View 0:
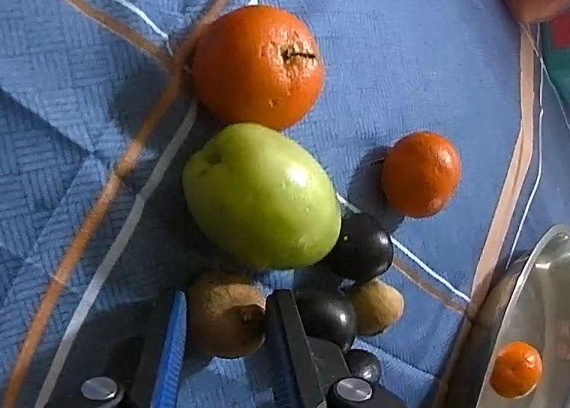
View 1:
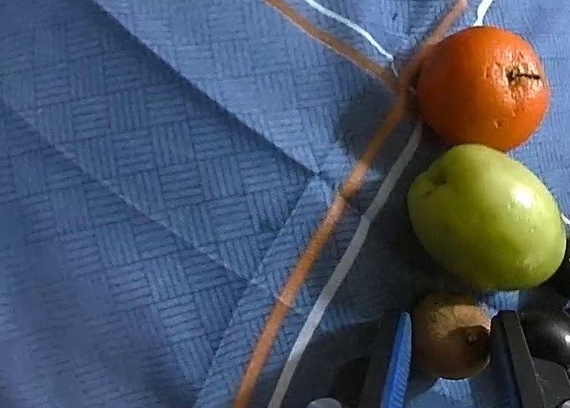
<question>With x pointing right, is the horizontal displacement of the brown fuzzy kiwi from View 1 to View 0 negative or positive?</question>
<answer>negative</answer>
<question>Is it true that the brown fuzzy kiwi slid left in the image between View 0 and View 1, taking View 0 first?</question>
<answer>no</answer>
